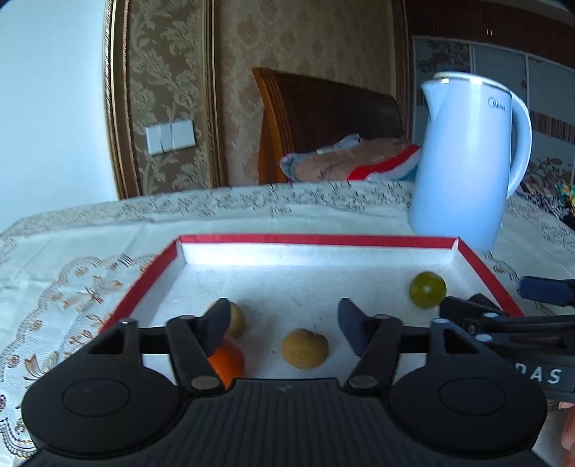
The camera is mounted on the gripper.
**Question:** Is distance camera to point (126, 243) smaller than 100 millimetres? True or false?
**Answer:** False.

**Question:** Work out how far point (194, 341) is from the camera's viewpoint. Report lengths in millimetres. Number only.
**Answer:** 80

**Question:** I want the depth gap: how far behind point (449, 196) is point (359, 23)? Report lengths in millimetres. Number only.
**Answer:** 1234

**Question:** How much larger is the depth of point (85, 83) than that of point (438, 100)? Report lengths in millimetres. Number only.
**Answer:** 269

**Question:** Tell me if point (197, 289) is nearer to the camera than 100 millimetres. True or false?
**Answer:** False.

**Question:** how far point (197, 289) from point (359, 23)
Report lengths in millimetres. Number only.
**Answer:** 2256

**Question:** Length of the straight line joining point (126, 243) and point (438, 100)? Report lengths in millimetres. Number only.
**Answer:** 471

